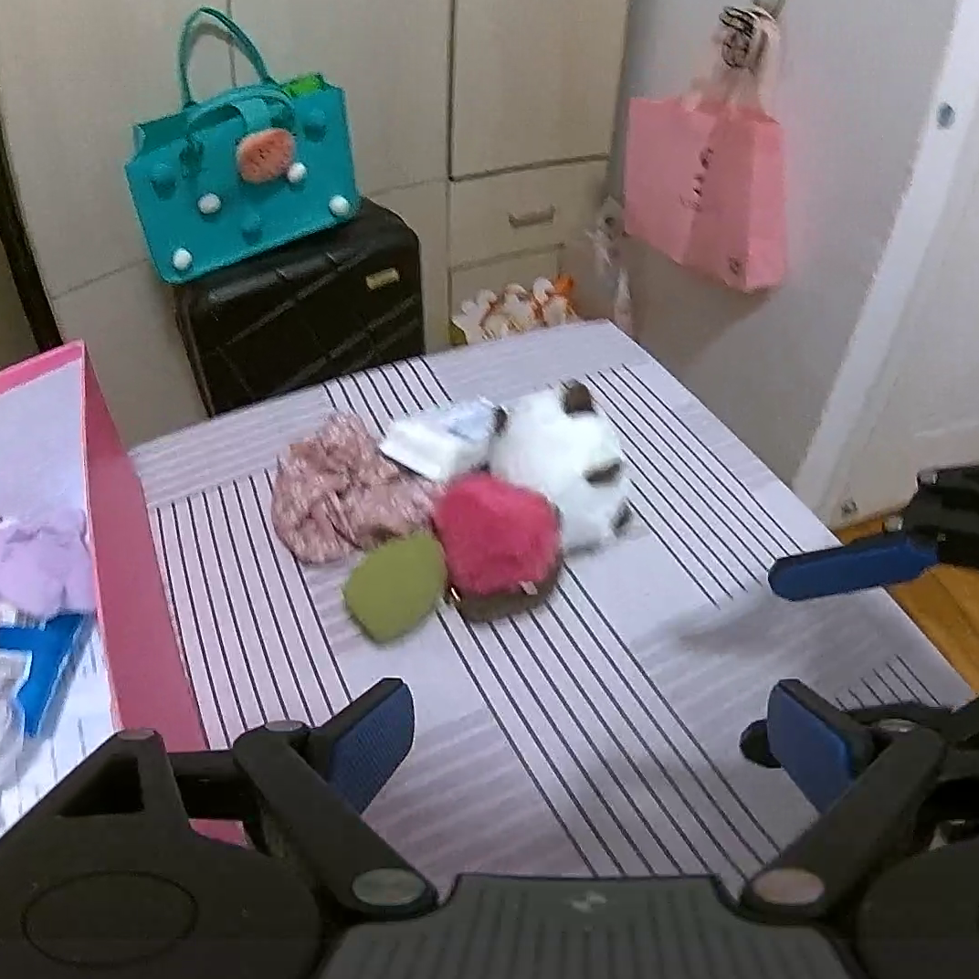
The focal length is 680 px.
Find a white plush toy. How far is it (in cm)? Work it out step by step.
Position in the image: (558, 447)
Opposite edges: (518, 400), (614, 537)
Size in the image = √((614 − 518)² + (537 − 400)²) = 167 px
Actual size ≈ 8.4 cm
Depth = focal length × actual size ÷ size in the image = 680 × 8.4 ÷ 167 = 34.2 cm
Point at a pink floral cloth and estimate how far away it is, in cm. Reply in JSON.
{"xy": [340, 497], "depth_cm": 33.3}
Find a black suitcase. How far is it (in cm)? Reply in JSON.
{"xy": [325, 307], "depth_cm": 86.4}
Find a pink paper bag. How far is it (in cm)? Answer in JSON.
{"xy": [705, 166], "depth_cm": 93.1}
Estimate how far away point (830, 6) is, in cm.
67.7
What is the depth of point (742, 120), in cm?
82.6
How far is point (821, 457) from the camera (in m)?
1.09
